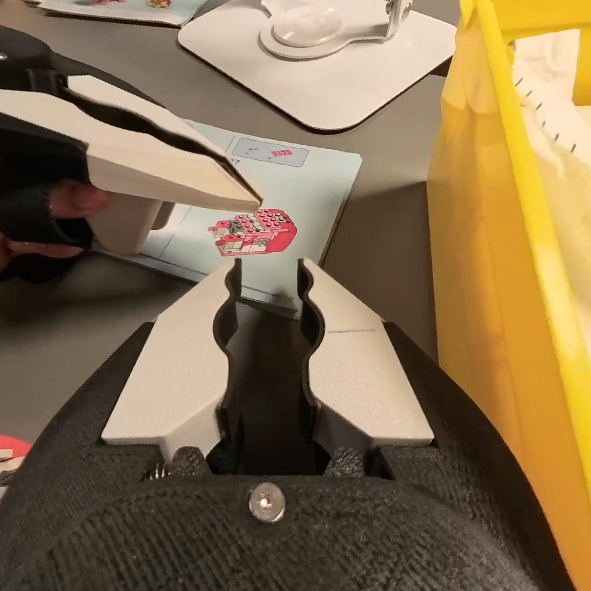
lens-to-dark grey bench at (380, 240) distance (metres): 0.187
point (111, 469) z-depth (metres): 0.056
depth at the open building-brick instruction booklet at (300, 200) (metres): 0.201
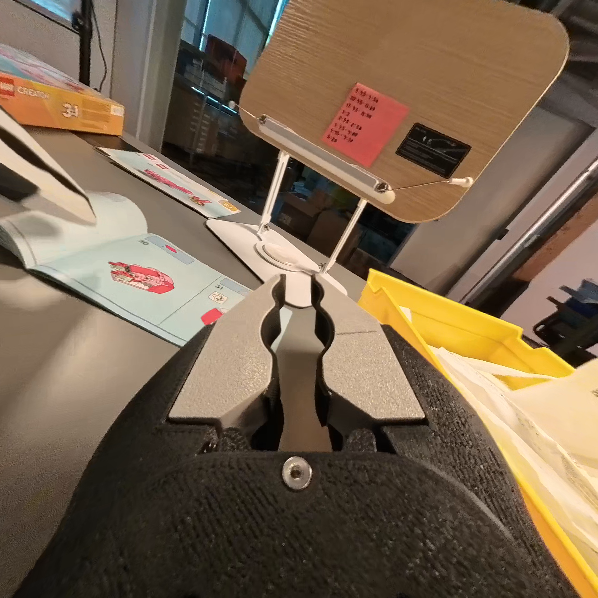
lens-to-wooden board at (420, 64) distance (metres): 0.294
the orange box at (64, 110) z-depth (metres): 0.421
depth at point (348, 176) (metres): 0.308
